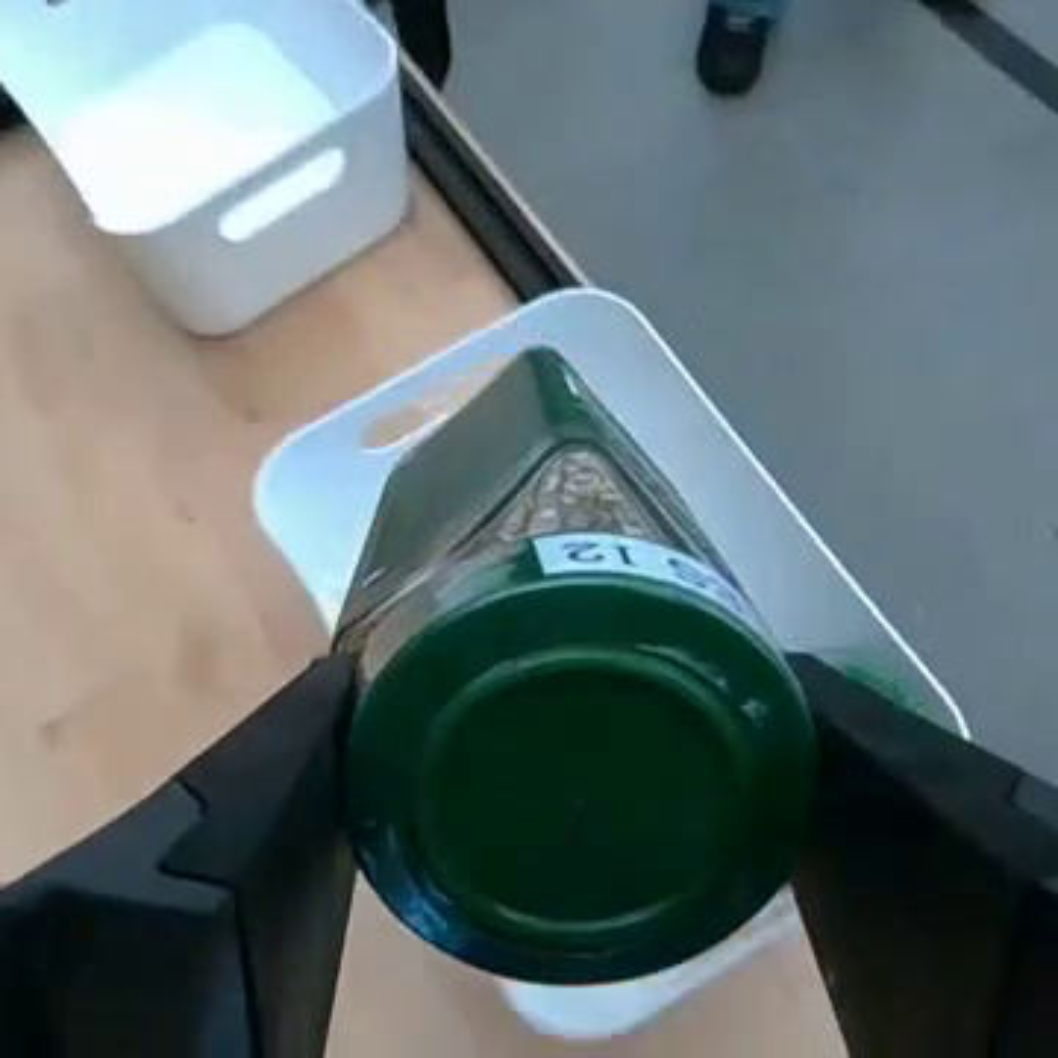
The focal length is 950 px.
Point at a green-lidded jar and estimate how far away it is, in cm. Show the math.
Location: (583, 736)
Edges: (361, 863), (720, 564)
Span in the image = sqrt((720 - 361)^2 + (863 - 564)^2) = 467 px
Actual span: about 4.4 cm
Distance = focal length * actual span / span in the image = 950 * 4.4 / 467 = 9.0 cm
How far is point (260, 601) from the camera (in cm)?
37.2
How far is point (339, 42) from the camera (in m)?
0.42
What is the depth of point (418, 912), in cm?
8.9
